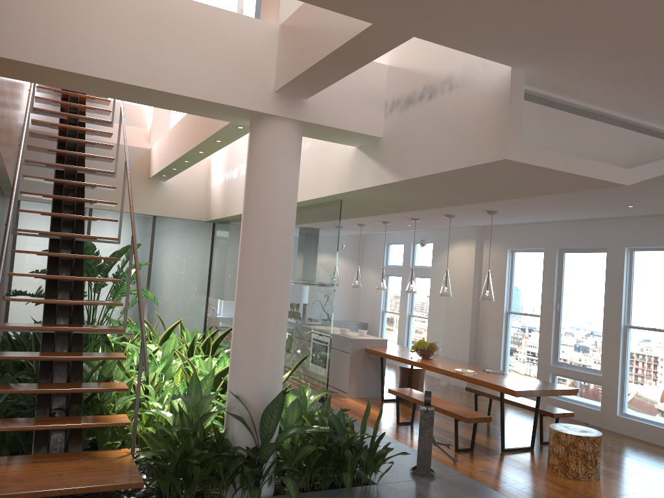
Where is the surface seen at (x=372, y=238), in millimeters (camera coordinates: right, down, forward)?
(910, -240, 12919)

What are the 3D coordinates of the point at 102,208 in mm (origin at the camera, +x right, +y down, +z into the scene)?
(-2772, -489, 6934)

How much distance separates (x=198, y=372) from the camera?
5002 mm

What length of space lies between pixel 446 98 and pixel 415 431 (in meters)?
4.44

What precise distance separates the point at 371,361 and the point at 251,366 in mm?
5092

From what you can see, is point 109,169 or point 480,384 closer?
point 480,384

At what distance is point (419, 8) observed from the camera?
2.21 metres

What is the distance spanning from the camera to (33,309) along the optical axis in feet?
21.9

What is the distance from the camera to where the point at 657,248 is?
701 cm

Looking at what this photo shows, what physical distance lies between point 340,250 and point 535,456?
24.9 ft

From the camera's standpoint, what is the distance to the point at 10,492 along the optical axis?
2.70 m

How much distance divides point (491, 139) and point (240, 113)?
1.47 meters

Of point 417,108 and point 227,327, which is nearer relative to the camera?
point 417,108

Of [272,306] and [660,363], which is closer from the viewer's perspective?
[272,306]

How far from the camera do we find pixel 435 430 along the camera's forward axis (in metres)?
6.62

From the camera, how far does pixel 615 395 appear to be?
727cm

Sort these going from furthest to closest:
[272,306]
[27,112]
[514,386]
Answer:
[514,386], [27,112], [272,306]

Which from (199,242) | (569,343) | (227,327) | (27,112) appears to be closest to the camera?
(27,112)

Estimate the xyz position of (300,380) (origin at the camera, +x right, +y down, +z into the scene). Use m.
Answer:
(-0.26, 1.10, 4.81)

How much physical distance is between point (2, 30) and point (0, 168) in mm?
1785

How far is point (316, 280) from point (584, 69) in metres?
2.66

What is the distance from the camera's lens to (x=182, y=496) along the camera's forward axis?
314 centimetres

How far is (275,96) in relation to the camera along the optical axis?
3.37 m
